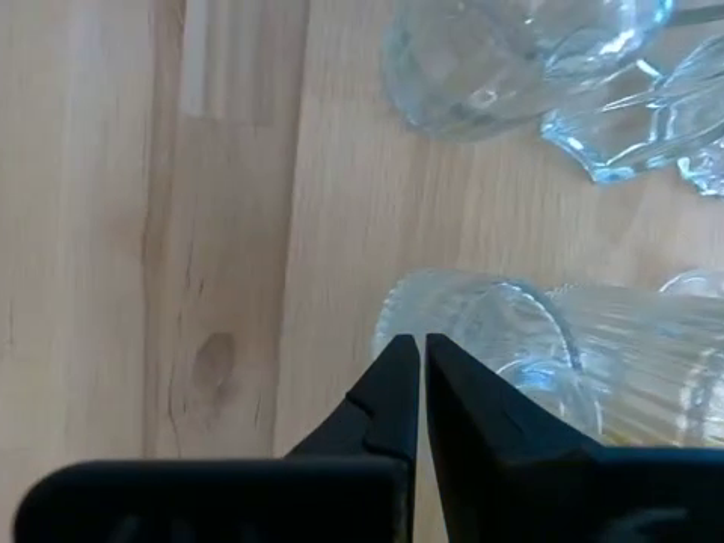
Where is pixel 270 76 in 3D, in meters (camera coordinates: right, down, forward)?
(-0.040, -0.086, 0.218)

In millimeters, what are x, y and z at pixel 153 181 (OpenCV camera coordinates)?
(-89, -38, 211)

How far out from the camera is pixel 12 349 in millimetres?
205

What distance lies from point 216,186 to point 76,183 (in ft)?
0.184

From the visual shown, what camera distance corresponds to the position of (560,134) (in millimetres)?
194

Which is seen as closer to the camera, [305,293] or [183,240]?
[305,293]

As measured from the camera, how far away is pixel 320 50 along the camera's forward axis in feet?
0.582

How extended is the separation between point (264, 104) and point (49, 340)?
13.5cm

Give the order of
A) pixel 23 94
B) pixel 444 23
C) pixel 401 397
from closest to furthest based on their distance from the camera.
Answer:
pixel 401 397, pixel 444 23, pixel 23 94

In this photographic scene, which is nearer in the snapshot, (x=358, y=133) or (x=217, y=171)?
(x=358, y=133)

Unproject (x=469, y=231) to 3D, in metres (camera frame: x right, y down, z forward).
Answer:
(0.042, -0.016, 0.192)

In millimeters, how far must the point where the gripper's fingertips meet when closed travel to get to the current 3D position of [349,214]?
86

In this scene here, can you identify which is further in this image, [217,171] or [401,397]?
[217,171]

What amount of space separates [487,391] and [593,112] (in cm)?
15.5

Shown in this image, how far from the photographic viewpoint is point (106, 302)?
0.691 ft

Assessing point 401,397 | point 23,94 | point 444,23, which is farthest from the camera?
point 23,94

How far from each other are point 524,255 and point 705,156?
80mm

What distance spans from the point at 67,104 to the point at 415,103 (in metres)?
0.142

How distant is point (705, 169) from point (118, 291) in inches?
9.80

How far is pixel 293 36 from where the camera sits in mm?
219

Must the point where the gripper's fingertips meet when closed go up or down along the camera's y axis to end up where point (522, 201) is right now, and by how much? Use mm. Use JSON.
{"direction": "up", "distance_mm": 47}

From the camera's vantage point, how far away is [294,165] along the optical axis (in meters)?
0.180

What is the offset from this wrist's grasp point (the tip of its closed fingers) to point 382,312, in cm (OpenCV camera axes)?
(-0.6, -0.3, 7.8)

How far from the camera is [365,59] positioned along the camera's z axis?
0.180 metres

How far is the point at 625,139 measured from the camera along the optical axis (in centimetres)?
19.3

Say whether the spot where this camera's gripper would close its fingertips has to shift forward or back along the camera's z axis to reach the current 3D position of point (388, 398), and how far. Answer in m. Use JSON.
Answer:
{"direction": "back", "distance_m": 0.035}

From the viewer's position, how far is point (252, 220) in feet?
0.721
